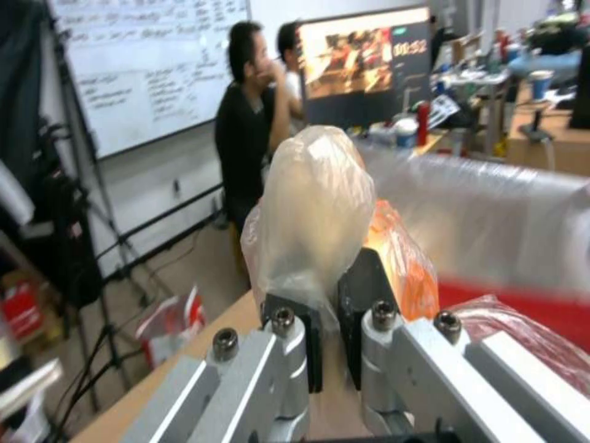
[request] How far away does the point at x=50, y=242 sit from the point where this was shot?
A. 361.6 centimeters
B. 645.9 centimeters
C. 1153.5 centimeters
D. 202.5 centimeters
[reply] D. 202.5 centimeters
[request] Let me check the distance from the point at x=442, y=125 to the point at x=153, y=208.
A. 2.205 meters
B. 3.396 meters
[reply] A. 2.205 meters
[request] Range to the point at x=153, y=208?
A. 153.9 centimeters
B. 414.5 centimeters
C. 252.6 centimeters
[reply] C. 252.6 centimeters
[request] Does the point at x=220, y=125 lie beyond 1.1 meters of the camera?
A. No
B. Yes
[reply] B. Yes
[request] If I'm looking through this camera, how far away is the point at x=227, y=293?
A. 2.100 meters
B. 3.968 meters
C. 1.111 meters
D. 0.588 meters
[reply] A. 2.100 meters
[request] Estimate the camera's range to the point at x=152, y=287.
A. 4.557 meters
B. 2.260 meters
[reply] B. 2.260 meters
